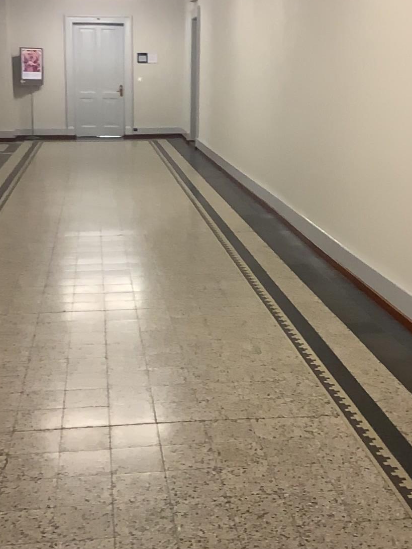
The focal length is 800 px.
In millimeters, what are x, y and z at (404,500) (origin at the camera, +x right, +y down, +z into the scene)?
(691, 779, 2921)

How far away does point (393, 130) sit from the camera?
16.1 ft

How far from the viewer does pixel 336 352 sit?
4.29 metres

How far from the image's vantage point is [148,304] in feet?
16.5

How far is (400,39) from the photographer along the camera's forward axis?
4.72 metres

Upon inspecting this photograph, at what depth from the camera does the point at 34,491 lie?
2.94 m

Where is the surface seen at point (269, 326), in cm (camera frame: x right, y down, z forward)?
(36, 29, 468)

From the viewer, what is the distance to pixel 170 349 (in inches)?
170

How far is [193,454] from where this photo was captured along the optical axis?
10.6 feet

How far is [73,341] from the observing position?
4389 millimetres

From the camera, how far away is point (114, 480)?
3.02 meters

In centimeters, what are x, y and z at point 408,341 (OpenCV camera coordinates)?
(111, 36, 449)
